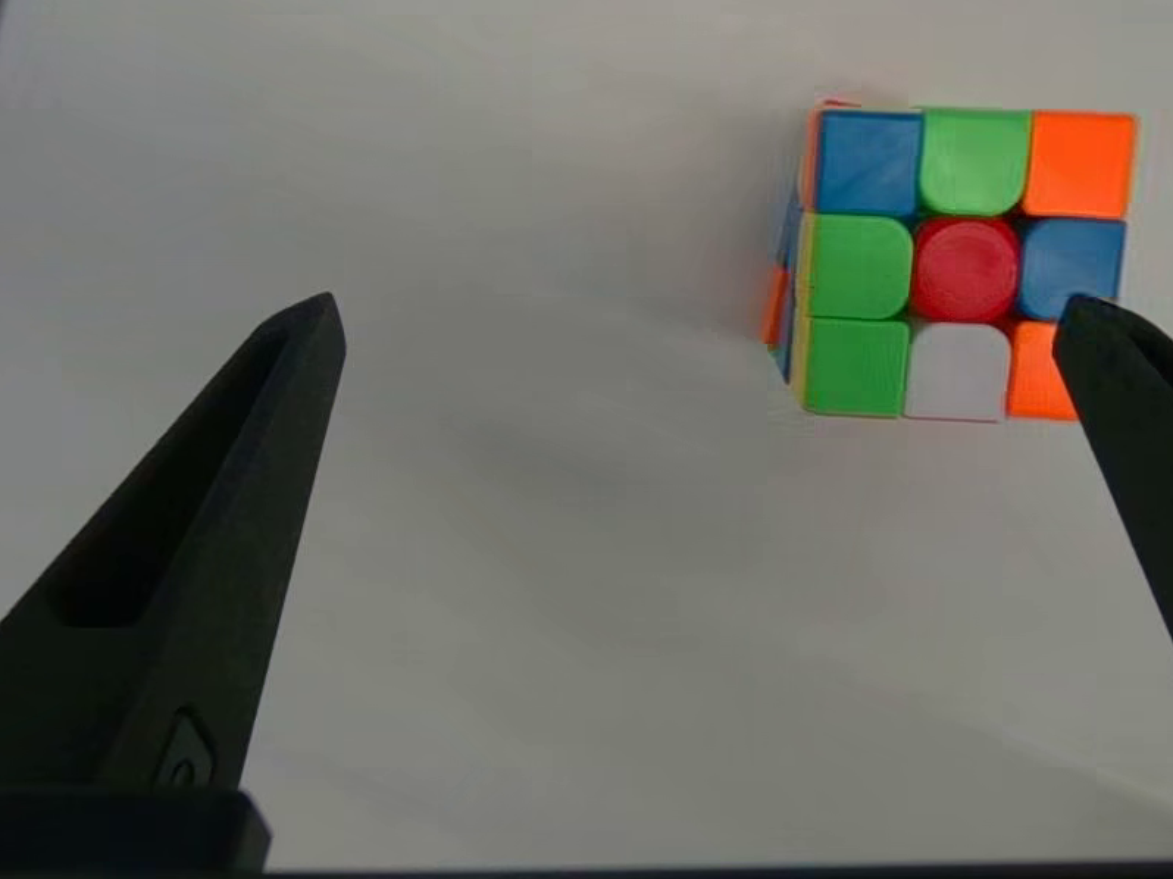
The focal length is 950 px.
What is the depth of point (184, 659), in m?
0.074
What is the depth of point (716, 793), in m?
0.252
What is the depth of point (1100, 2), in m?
0.213
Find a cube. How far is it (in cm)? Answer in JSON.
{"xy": [956, 210], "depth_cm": 16.6}
